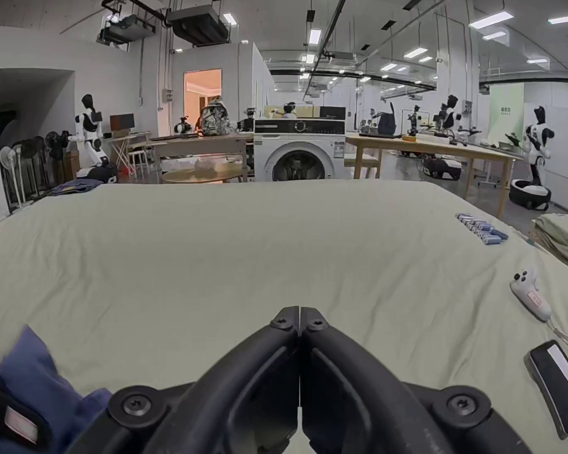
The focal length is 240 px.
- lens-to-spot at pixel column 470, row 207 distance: 71.6 cm
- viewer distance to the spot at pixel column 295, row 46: 702.9 cm
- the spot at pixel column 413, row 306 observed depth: 32.7 cm
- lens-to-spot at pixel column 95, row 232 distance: 55.5 cm
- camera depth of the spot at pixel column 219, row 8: 517.8 cm
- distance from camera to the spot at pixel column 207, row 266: 45.1 cm
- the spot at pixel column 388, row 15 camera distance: 551.6 cm
